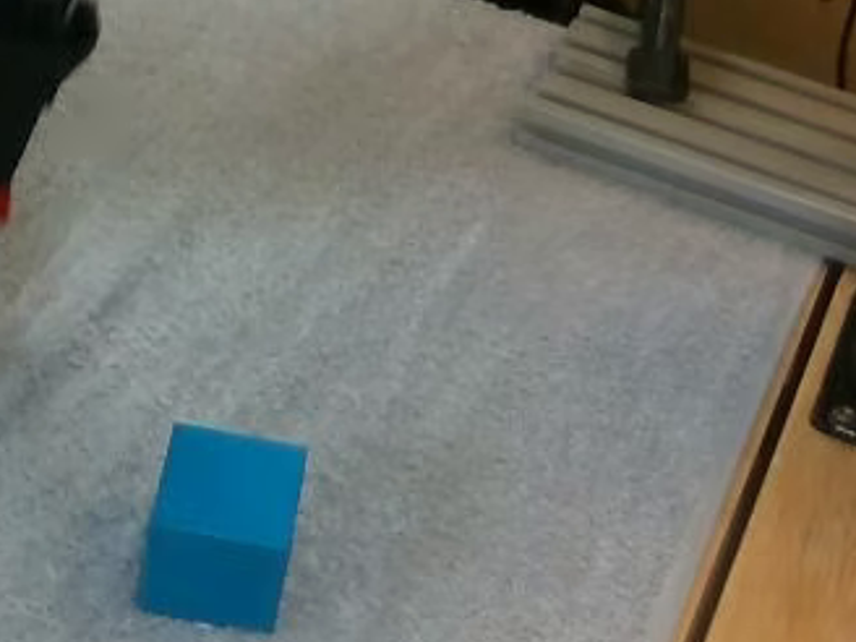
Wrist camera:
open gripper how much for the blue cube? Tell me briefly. 0.040 m
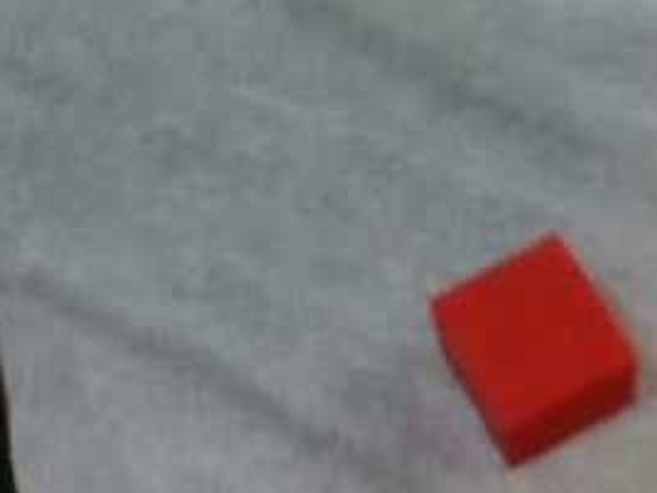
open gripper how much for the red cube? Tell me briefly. 0.040 m
